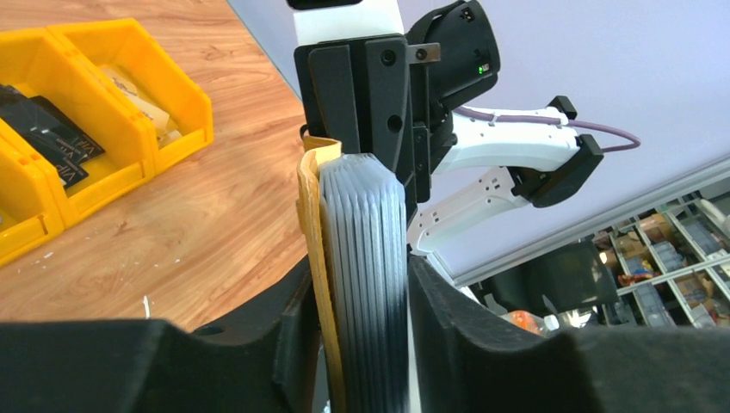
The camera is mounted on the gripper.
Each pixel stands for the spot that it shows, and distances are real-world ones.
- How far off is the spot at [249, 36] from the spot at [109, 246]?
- About 594 millimeters.
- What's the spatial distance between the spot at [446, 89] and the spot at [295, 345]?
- About 237 millimeters.
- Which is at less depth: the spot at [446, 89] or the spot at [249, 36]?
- The spot at [446, 89].
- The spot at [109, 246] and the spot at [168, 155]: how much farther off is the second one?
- About 64 millimeters.
